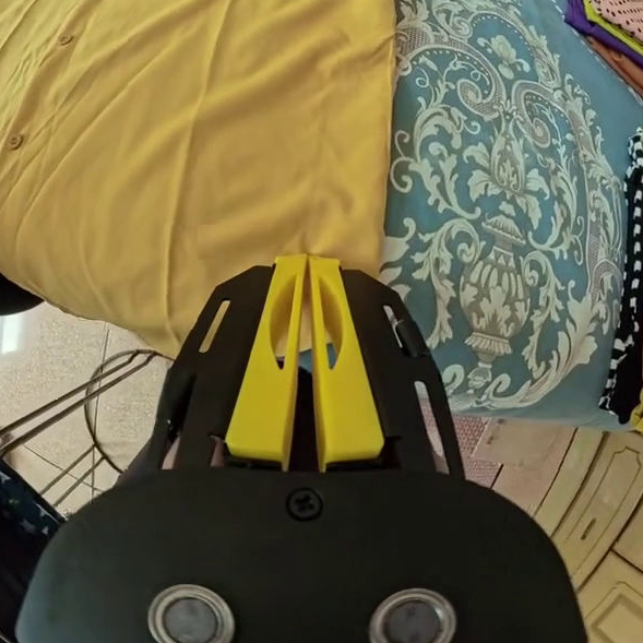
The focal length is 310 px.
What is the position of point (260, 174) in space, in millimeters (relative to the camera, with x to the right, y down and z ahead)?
(-40, -96, 183)

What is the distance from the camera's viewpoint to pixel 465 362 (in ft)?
0.70

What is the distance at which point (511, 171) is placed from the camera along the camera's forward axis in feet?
0.69

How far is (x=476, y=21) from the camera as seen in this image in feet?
0.62

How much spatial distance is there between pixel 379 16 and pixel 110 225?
268 millimetres

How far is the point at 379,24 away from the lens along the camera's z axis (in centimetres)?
16.9

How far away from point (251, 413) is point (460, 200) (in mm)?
211

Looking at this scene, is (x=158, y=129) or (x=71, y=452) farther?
(x=71, y=452)

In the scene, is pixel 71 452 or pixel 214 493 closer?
pixel 214 493

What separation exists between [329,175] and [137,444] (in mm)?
1001

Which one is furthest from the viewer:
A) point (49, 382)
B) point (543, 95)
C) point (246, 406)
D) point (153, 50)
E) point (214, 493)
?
point (49, 382)

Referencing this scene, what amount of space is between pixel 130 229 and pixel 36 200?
3.85 inches

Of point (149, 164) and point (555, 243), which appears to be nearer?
point (149, 164)

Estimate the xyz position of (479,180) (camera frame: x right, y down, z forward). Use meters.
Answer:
(0.126, -0.105, 0.205)

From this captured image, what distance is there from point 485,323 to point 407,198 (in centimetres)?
10.8

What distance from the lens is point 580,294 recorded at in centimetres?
22.0

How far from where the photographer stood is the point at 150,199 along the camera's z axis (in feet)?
0.56

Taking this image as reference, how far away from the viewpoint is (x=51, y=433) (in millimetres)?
816

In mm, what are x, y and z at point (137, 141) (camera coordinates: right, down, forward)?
(-132, -123, 168)

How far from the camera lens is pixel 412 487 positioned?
2.11 inches

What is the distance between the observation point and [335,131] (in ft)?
0.62

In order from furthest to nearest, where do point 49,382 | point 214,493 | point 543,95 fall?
1. point 49,382
2. point 543,95
3. point 214,493

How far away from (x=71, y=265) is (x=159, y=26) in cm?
21.5
